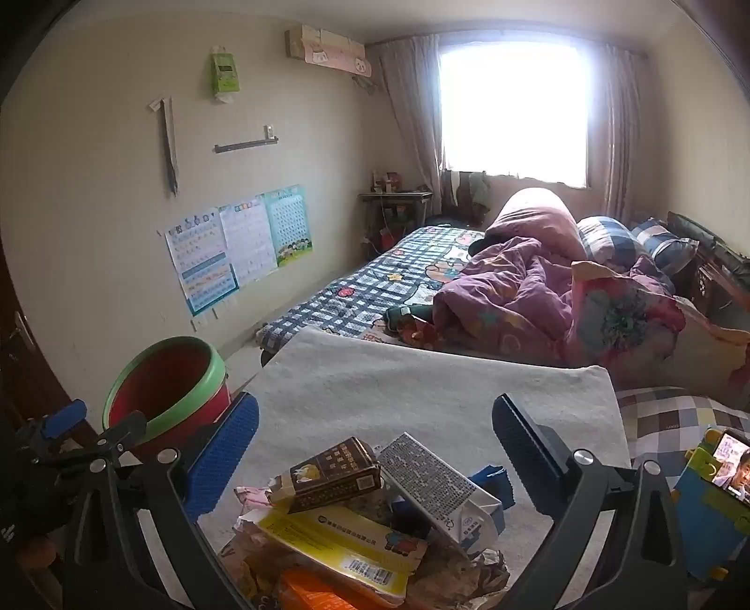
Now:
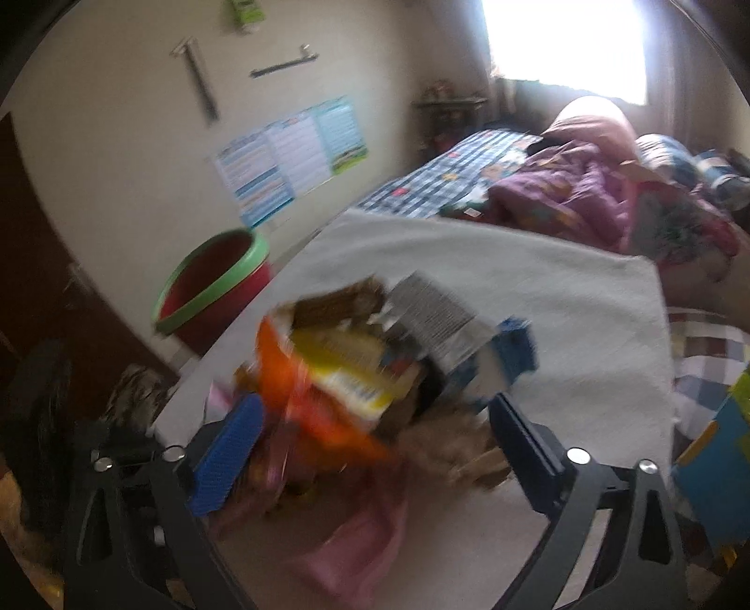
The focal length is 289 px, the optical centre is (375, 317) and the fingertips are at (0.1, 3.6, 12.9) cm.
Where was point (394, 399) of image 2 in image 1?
[409, 575]
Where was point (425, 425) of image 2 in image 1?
[427, 577]
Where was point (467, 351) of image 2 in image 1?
[473, 524]
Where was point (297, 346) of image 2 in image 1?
[298, 531]
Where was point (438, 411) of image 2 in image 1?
[437, 563]
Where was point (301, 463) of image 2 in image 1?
out of view
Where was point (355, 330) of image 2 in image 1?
[353, 504]
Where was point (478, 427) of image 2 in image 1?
[471, 567]
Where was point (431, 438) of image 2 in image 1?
[435, 590]
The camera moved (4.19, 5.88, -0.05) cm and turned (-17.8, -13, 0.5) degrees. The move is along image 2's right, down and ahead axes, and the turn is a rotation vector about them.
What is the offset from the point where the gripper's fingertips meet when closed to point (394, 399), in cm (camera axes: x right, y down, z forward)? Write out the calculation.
Match in image 1: (409, 575)
Lens distortion: too large to triangulate
Estimated depth ≈ 13.9 cm
Right of the camera ≈ 0.9 cm
Down from the camera ≈ 4.1 cm
Offset = (right, down, depth) - fingertips = (0.9, 4.1, 13.9) - (0.1, 3.6, 12.9) = (0.8, 0.5, 1.0) cm
Would the fingertips close on that exact spot? maybe
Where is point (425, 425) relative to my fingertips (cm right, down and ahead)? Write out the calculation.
Match in image 1: (427, 577)
Lens distortion: too large to triangulate
Estimated depth ≈ 16.3 cm
Right of the camera ≈ 3.0 cm
Down from the camera ≈ 6.5 cm
Offset = (right, down, depth) - fingertips = (3.0, 6.5, 16.3) - (0.1, 3.6, 12.9) = (2.9, 2.9, 3.4) cm
Would the fingertips close on that exact spot? no
